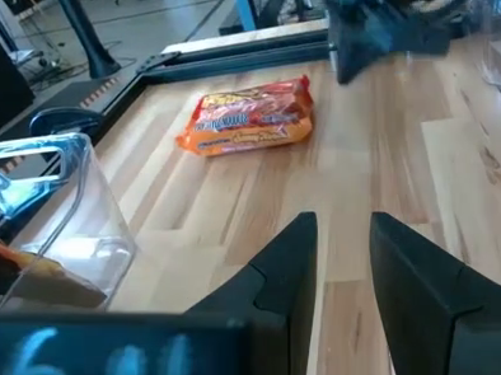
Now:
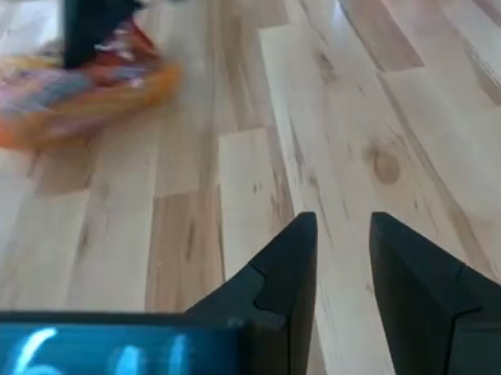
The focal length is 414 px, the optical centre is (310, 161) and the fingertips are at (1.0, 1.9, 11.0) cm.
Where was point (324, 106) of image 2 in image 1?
[492, 207]
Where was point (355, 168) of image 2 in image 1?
out of view
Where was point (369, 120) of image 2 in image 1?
out of view
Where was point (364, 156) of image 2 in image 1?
out of view
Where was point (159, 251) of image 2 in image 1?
[328, 336]
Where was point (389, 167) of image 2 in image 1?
out of view
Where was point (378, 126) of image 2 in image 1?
out of view
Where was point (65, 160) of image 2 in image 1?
[249, 234]
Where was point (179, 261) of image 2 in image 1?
[347, 350]
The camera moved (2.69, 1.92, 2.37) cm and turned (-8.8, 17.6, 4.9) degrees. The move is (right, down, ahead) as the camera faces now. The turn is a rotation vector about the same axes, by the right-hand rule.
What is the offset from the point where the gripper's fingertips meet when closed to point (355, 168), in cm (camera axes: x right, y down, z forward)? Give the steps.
Same point in image 1: out of view, so can't triangulate
Depth by eye ≈ 27.5 cm
Right of the camera = (x - centre x) × depth / focal length = (355 - 310) × 27.5 / 414 = 3.0 cm
Down from the camera = (y - centre y) × depth / focal length = (168 - 161) × 27.5 / 414 = 0.5 cm
Offset = (right, down, depth) - fingertips = (3.0, 0.5, 27.5) - (1.0, 1.9, 11.0) = (2.0, -1.4, 16.5) cm
Would the fingertips close on that exact spot? no
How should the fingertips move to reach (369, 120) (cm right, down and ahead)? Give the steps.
Same point in image 1: out of view, so can't triangulate
Depth by eye ≈ 30.6 cm
Right of the camera = (x - centre x) × depth / focal length = (369 - 310) × 30.6 / 414 = 4.4 cm
Down from the camera = (y - centre y) × depth / focal length = (120 - 161) × 30.6 / 414 = -3.0 cm
Offset = (right, down, depth) - fingertips = (4.4, -3.0, 30.6) - (1.0, 1.9, 11.0) = (3.4, -4.9, 19.6) cm
Would the fingertips close on that exact spot? no
